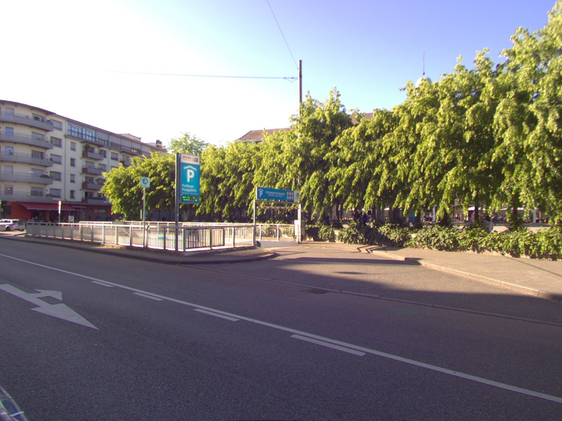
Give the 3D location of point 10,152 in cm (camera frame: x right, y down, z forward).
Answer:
(-4042, -844, 5071)

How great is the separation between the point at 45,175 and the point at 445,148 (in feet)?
200

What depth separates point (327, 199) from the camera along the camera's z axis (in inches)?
745

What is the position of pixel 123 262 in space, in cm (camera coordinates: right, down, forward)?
(-565, 182, 1236)

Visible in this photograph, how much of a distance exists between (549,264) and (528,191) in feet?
7.28

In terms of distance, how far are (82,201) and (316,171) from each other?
189 feet

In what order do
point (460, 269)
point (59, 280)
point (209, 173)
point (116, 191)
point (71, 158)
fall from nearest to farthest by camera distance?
point (59, 280) → point (460, 269) → point (209, 173) → point (116, 191) → point (71, 158)

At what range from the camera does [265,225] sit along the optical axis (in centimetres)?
2493

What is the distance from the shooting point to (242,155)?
2711cm

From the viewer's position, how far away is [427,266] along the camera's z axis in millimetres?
11102

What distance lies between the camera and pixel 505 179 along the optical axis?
43.6ft

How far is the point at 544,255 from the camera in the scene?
472 inches

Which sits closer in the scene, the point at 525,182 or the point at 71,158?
the point at 525,182

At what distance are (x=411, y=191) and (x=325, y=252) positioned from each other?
4.60m

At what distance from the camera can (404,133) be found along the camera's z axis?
15027 millimetres

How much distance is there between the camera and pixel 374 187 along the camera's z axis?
1650cm

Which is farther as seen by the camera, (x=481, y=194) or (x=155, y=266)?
(x=481, y=194)

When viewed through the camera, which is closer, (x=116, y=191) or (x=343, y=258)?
(x=343, y=258)

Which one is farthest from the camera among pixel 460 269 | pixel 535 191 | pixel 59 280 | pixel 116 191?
pixel 116 191

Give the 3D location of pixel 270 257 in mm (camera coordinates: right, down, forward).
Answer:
(-408, 1737, 13373)

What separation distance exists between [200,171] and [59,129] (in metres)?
56.8

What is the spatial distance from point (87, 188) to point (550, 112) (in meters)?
67.5

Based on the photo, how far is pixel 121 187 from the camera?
34864 millimetres
